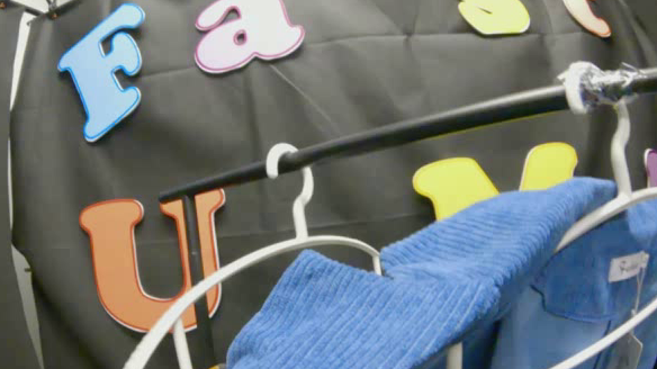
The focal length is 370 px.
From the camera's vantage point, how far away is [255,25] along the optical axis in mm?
652

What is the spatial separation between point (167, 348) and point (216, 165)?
0.388 m

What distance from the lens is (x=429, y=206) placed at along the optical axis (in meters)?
0.607

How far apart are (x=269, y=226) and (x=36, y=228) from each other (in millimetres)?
487

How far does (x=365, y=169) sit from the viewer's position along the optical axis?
60.9 cm

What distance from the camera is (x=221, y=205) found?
1.920 ft

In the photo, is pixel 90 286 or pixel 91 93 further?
pixel 91 93

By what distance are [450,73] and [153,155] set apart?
0.592 meters

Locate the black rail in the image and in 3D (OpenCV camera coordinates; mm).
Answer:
(421, 125), at (65, -46, 240)

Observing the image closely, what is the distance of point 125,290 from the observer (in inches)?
21.48

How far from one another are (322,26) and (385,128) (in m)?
0.509

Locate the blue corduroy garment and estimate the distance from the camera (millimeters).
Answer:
[377,329], 107 millimeters

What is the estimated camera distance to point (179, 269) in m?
0.563

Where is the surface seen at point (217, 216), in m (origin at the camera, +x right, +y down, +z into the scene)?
(-0.186, 0.061, 0.583)

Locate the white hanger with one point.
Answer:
(601, 339)

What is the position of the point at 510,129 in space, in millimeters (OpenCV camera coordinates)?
(352, -120, 619)

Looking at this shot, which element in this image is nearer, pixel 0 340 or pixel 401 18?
pixel 0 340

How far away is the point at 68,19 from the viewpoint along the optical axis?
0.661 m

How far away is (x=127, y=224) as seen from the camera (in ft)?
1.869
